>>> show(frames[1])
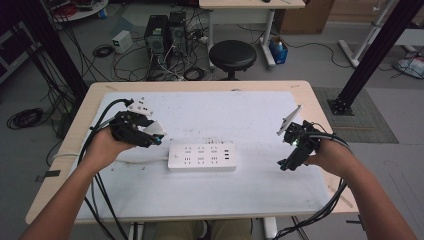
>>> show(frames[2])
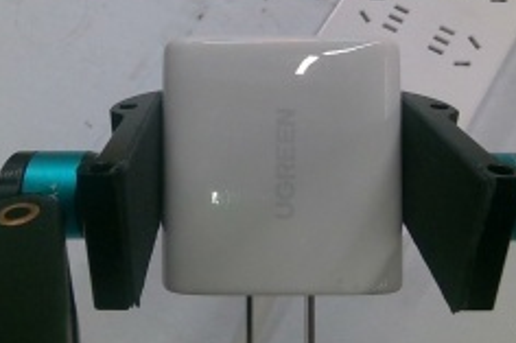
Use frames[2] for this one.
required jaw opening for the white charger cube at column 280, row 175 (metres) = 0.046
